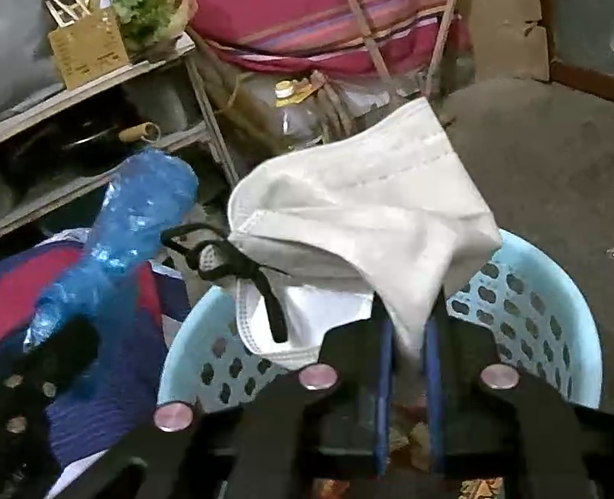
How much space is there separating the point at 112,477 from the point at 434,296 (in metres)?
0.079

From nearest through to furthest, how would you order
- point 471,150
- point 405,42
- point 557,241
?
point 557,241 < point 471,150 < point 405,42

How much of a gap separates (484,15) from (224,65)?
3.133 ft

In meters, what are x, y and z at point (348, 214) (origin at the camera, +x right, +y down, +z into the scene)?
(0.011, -0.010, 0.128)

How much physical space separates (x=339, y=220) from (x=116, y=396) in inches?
9.93

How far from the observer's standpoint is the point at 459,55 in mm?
1527

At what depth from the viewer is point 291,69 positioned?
135.6 centimetres

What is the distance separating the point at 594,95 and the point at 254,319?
5.303 feet

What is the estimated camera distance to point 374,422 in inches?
2.99

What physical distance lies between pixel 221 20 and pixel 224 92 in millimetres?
227

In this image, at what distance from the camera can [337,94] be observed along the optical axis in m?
1.396

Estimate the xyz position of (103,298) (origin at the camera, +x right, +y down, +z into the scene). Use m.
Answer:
(-0.084, 0.023, 0.181)

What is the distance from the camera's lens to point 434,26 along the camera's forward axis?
56.50 inches

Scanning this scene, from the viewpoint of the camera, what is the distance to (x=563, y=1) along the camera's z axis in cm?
122.4

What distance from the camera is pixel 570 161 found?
1.117m

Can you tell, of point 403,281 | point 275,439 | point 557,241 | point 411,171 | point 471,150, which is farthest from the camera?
point 471,150

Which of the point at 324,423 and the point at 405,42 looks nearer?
the point at 324,423

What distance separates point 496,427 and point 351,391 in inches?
1.03

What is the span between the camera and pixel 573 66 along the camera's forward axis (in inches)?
52.75

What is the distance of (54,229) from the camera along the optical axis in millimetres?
1076

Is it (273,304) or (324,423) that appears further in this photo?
(273,304)

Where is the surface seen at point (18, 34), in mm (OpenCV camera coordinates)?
(-640, -401, 787)

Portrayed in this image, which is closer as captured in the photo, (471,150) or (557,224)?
(557,224)
